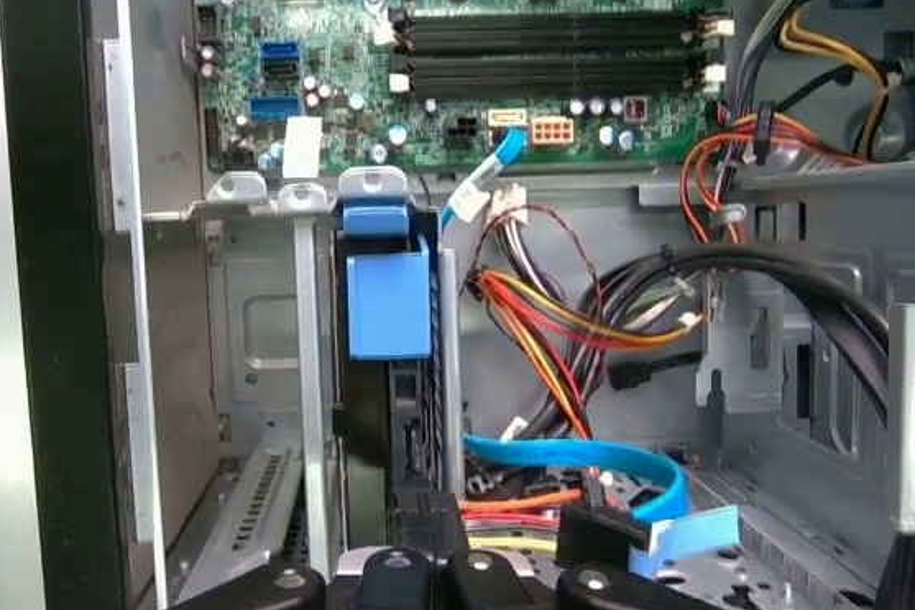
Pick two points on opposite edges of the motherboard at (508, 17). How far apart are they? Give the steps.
Physical size ≈ 23.5 cm
Endpoints: (197, 17), (721, 17)
Size in the image = 721 - 197 = 524 px
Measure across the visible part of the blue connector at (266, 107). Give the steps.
Physical size ≈ 2.3 cm
Endpoints: (248, 107), (299, 107)
Size in the image = 299 - 248 = 51 px
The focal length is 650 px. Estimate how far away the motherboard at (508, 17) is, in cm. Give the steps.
Distance from the camera = focal length · physical size / size in the image = 650 · 23.5 / 524 = 29.2 cm
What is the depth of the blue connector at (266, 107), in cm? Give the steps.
Distance from the camera = focal length · physical size / size in the image = 650 · 2.3 / 51 = 29.3 cm
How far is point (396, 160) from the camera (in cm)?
30.4
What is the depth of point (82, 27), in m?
0.14
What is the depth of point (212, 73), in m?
0.29
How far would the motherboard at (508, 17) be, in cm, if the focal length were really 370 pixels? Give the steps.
Distance from the camera = focal length · physical size / size in the image = 370 · 23.5 / 524 = 16.6 cm
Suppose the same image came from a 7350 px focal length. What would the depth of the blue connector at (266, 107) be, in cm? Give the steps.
Distance from the camera = focal length · physical size / size in the image = 7350 · 2.3 / 51 = 331.5 cm
